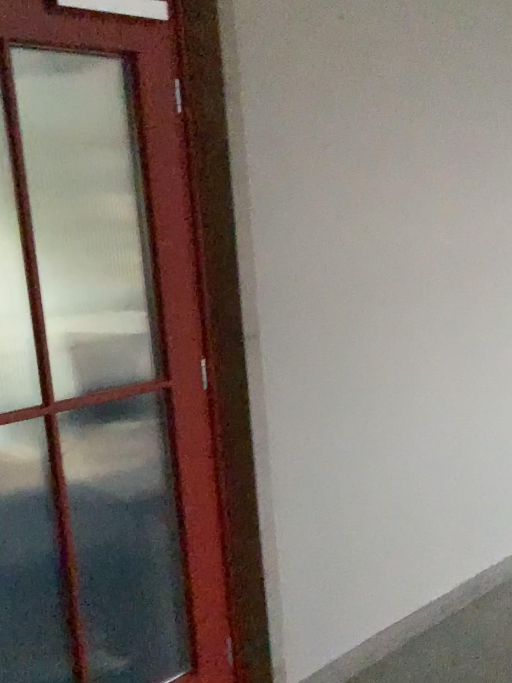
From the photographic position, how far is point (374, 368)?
9.92ft

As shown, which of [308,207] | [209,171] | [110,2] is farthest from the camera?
[308,207]

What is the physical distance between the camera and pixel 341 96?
2.86 metres

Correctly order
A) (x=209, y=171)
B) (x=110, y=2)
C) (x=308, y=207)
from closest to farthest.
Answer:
(x=110, y=2) → (x=209, y=171) → (x=308, y=207)

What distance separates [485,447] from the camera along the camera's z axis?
141 inches

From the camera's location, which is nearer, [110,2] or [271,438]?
[110,2]

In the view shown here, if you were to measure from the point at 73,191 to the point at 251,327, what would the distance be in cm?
65

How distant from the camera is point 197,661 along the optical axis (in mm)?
2562

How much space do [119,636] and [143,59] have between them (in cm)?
183

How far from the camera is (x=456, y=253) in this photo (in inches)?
132

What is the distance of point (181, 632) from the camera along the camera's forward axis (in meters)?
2.55

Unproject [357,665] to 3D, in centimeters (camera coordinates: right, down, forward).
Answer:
(35, 110, 294)

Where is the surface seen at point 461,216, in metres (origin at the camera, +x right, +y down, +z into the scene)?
(0.78, -0.48, 3.37)

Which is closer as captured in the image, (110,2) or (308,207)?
(110,2)

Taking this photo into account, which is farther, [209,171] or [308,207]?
[308,207]

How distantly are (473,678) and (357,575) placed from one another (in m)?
0.49

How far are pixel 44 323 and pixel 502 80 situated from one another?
2263 mm

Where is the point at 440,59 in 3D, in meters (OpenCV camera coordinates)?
(0.67, -1.02, 3.23)

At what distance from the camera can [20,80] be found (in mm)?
2104

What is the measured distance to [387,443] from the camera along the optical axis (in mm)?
3089

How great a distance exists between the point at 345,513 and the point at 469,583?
89 centimetres

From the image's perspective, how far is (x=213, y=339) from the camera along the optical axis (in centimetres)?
256

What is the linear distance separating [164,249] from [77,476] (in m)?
0.76
